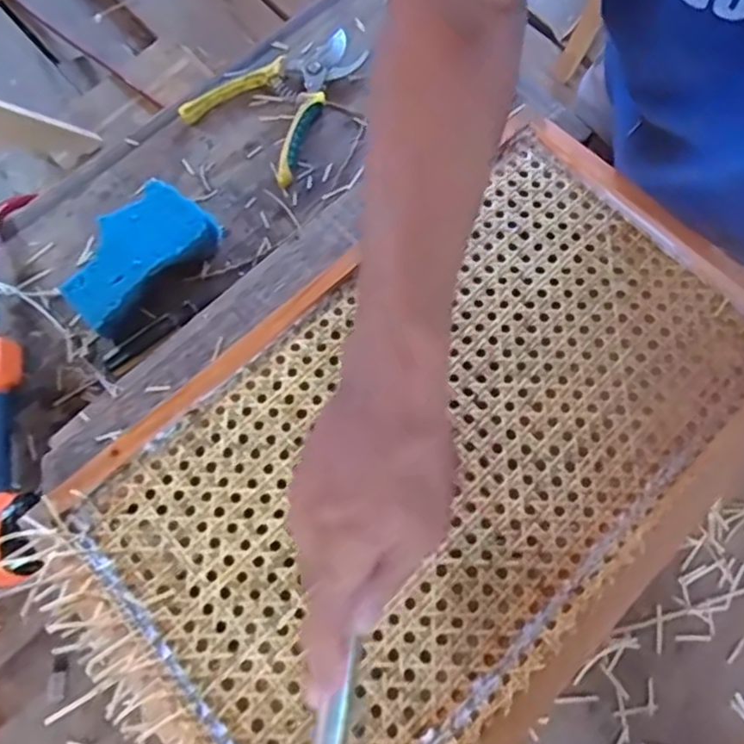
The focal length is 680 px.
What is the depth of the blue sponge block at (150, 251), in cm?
61.1
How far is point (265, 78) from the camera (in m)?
0.700
